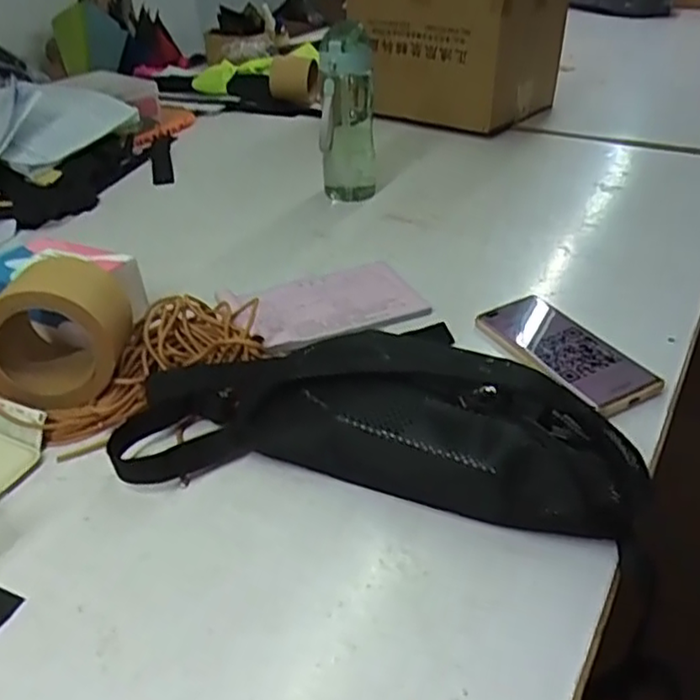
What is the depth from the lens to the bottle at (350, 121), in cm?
86.3
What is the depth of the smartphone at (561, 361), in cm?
58.9
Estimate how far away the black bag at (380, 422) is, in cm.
48.6
